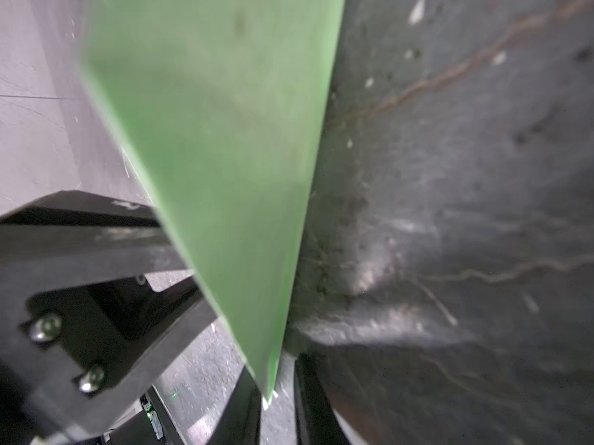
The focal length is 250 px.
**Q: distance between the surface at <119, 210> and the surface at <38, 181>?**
roughly 22.5 in

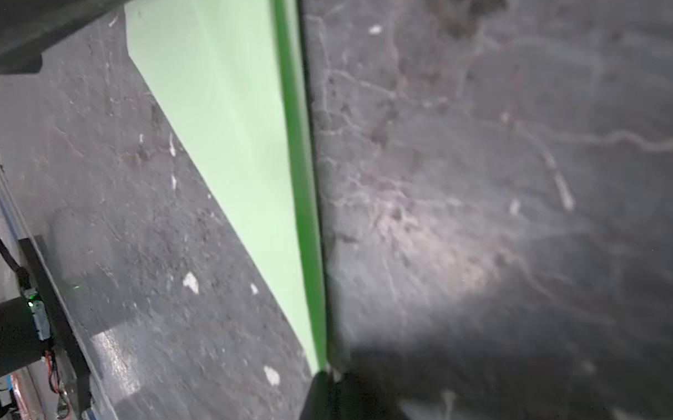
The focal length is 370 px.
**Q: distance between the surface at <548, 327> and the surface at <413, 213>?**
roughly 1.1 in

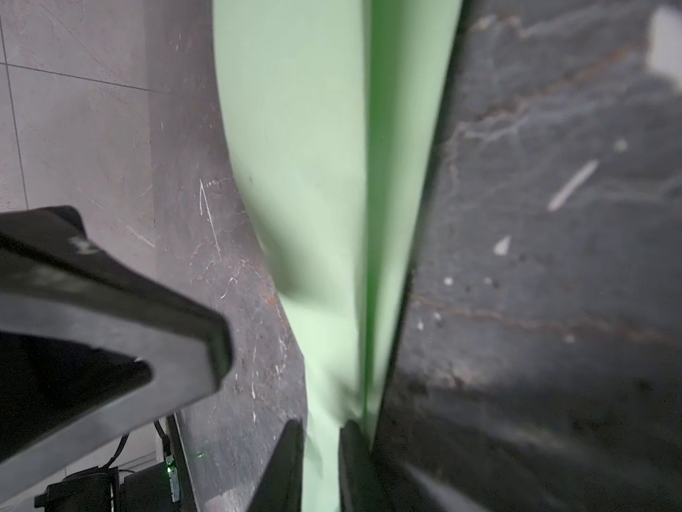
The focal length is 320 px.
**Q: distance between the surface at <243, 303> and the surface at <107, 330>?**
roughly 4.1 in

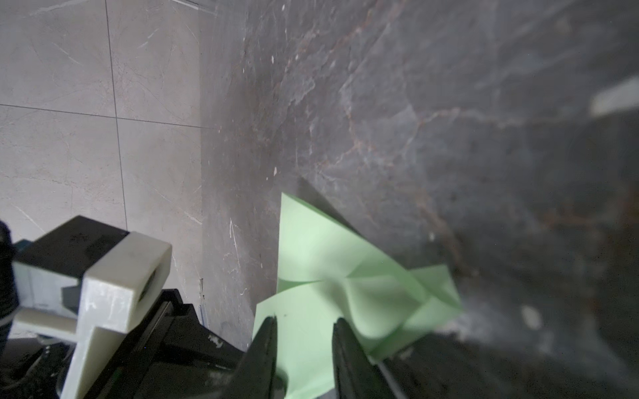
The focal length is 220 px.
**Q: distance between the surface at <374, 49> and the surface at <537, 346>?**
roughly 3.3 in

